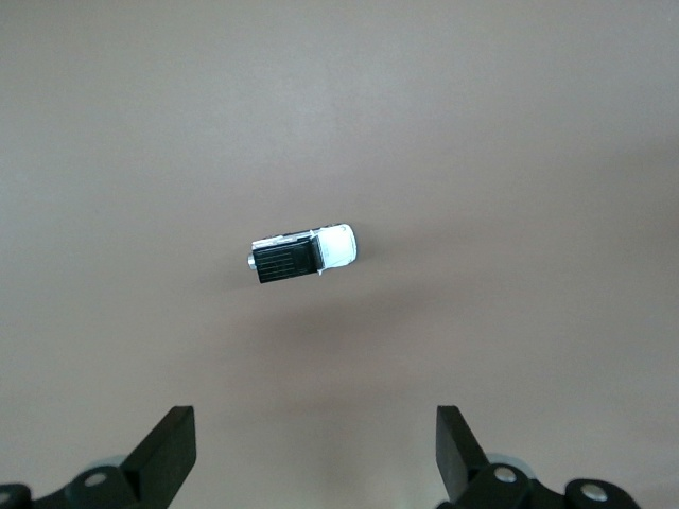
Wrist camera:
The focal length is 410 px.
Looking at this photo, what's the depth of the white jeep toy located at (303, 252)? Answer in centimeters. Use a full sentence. In this image, the depth of the white jeep toy located at (303, 252) is roughly 46.4 centimetres.
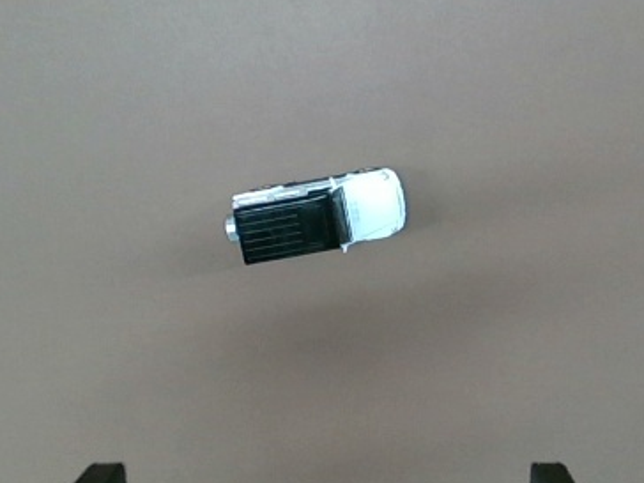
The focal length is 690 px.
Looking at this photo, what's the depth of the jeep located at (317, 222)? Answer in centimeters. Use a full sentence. In this image, the depth of the jeep located at (317, 222) is roughly 46.8 centimetres.
